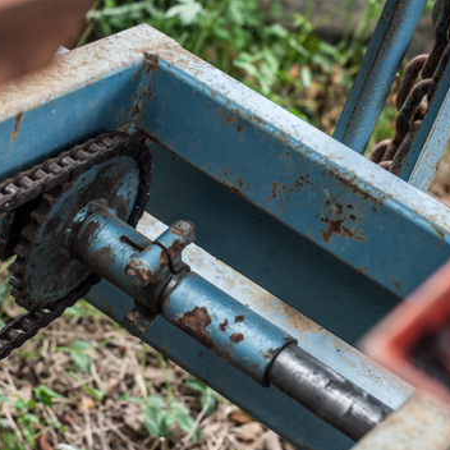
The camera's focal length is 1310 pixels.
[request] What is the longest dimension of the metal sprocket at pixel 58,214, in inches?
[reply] 6.8 inches.
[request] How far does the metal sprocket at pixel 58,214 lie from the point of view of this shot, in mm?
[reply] Somewhere near 1082 millimetres.
